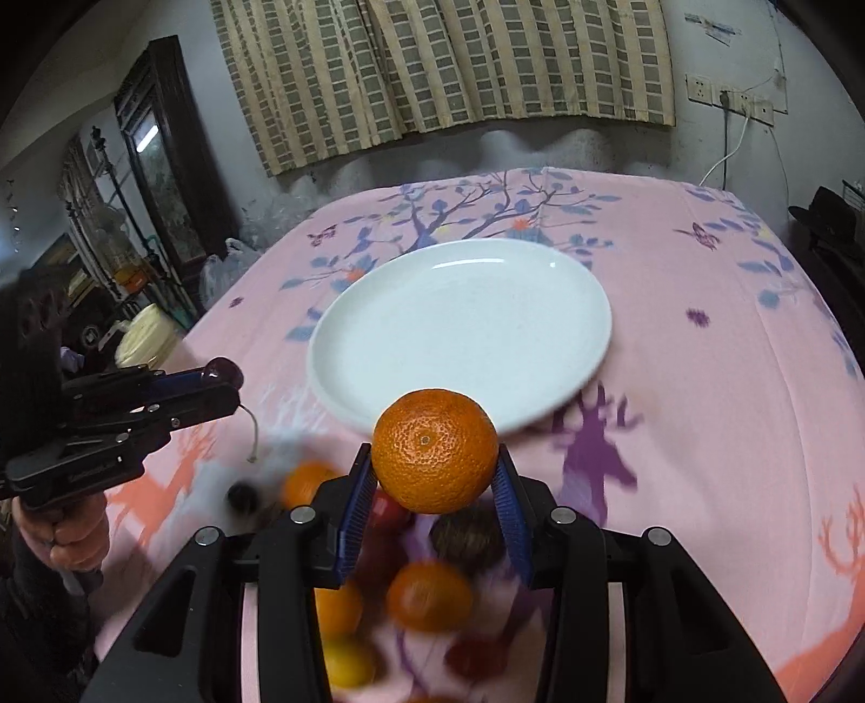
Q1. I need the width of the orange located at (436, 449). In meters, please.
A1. 0.043m.

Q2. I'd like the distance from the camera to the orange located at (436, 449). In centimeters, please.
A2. 10.1cm.

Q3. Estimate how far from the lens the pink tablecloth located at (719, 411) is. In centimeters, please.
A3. 17.2cm.

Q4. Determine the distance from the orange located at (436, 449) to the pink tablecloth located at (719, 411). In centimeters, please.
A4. 21.6cm.

